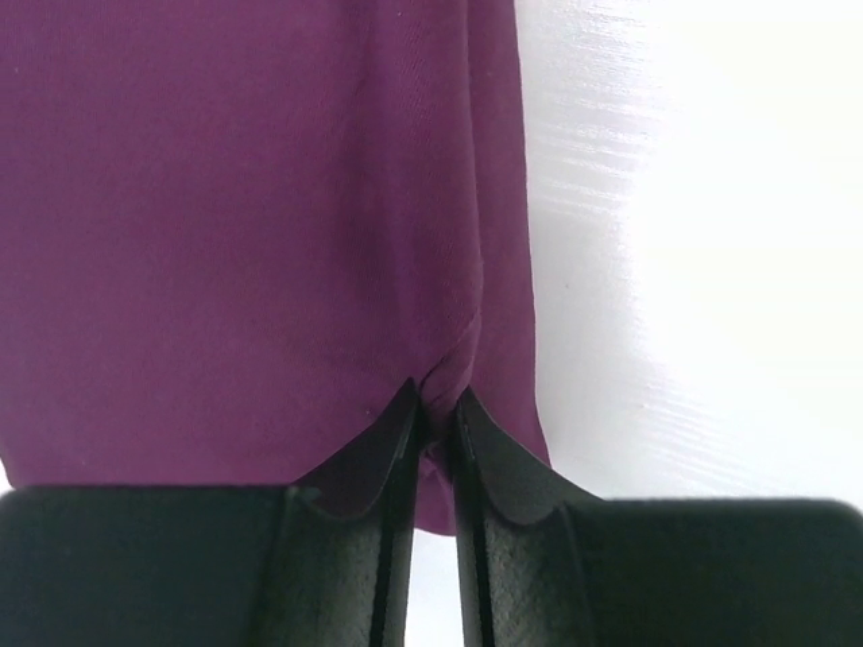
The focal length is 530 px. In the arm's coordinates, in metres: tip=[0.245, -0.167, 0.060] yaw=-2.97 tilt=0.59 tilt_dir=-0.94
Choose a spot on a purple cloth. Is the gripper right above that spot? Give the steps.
Purple cloth: at (264, 209)
Spot straight below the gripper: (476, 340)
Offset right in the image ≈ -0.056 m
Offset up in the image ≈ 0.050 m
Image right, in the arm's axes = (cos(yaw), sin(yaw)) = (cos(-2.97), sin(-2.97)) = (-0.985, -0.171)
Image up, in the arm's axes = (-sin(yaw), cos(yaw)) = (0.171, -0.985)
Move = offset right × image right + offset up × image up = -0.056 × (-0.985, -0.171) + 0.050 × (0.171, -0.985) = (0.064, -0.040) m
Goal = tip + move = (0.245, -0.167) + (0.064, -0.040) = (0.309, -0.207) m
Distance to move = √(0.064² + (-0.040)²) = 0.075 m
Lined up (within 0.02 m)? 0.075 ≥ 0.02, so no
